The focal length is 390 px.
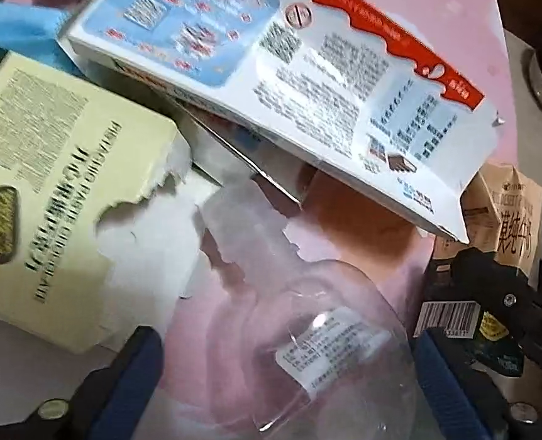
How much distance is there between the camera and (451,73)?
0.480 feet

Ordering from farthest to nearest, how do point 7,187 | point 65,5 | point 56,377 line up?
point 65,5 → point 56,377 → point 7,187

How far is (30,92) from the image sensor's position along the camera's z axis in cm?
11.9

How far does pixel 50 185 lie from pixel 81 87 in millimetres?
38

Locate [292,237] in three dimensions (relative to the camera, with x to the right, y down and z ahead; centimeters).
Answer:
(0.9, 0.8, 17.1)

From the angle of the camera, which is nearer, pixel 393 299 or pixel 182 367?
pixel 182 367

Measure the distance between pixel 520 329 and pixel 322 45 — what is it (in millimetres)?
130

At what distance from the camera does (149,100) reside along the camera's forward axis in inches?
5.51

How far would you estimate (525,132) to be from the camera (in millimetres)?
1126

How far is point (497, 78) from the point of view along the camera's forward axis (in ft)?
0.750

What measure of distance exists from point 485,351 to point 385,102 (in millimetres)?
116

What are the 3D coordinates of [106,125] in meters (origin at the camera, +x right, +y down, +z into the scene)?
(-0.059, -0.034, 0.127)

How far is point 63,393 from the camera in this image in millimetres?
136

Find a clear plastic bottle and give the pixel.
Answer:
(317, 359)

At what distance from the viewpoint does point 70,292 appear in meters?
0.117

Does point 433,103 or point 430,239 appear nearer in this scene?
point 433,103

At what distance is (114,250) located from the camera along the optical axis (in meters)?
0.151

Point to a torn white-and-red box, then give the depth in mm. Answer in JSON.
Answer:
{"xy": [286, 58], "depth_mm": 137}

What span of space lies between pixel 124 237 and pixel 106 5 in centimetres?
9.3
